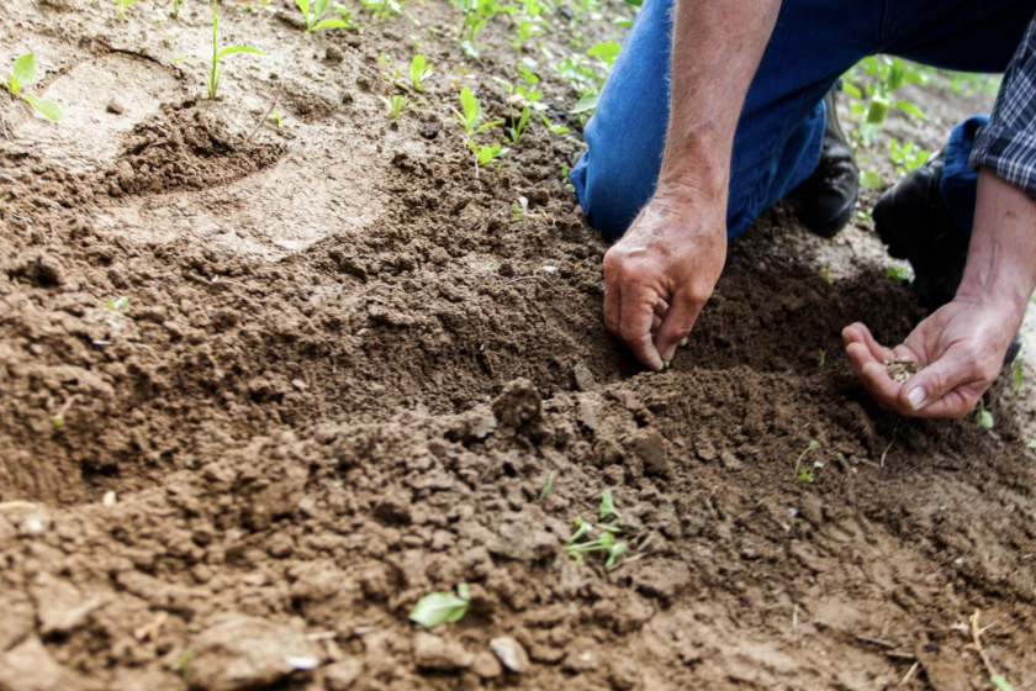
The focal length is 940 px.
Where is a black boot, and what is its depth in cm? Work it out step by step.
Location: (925, 236)
Opposite edges: (900, 182), (1004, 362)
Size in the image = √((1004 − 900)² + (362 − 182)²) = 208 px
True size ≈ 20.1 cm
Distance from the camera = focal length × true size ÷ size in the image = 940 × 20.1 ÷ 208 = 90.8 cm
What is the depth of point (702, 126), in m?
0.709
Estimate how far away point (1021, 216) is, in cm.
75.0
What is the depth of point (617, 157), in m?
0.810
